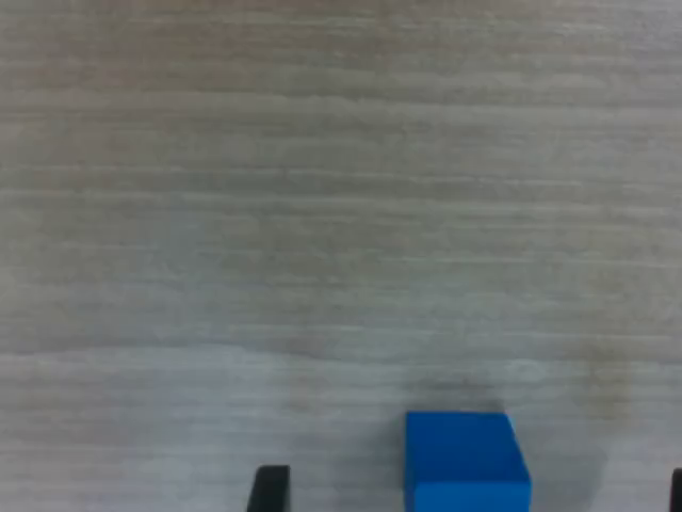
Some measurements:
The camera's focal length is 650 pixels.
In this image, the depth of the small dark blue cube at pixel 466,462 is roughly 14.6 cm.
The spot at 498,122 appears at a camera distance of 13.7 cm.
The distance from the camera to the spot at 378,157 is 14.0 cm.
